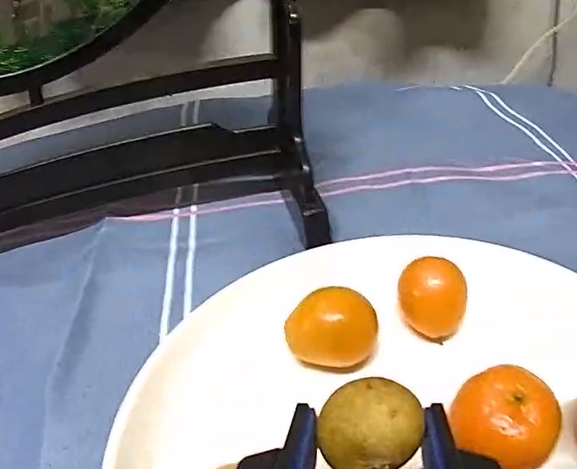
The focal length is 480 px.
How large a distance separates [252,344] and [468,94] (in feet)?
1.27

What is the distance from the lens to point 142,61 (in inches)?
35.55

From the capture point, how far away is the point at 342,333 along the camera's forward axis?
0.20 m

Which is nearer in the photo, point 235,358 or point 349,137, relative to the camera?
point 235,358

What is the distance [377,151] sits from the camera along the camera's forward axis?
0.39m

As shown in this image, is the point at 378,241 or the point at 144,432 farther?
the point at 378,241

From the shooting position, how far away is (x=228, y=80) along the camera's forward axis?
11.97 inches

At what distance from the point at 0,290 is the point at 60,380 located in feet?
0.38

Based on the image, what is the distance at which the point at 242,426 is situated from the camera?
0.19 meters

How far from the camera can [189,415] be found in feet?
0.61

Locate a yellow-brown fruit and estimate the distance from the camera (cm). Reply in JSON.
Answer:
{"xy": [372, 436], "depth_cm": 9.9}

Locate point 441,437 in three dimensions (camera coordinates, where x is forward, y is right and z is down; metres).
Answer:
(0.094, 0.033, 0.044)

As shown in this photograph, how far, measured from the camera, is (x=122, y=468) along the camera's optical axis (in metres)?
0.15

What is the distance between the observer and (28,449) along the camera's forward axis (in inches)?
7.38

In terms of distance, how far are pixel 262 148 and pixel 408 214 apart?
11.2 cm

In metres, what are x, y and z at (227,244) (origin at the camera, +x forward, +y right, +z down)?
(0.316, -0.041, 0.006)

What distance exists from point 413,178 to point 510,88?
0.26 m

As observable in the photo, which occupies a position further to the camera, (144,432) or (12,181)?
(12,181)

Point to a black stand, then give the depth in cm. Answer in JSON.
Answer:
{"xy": [95, 173], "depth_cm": 32.0}
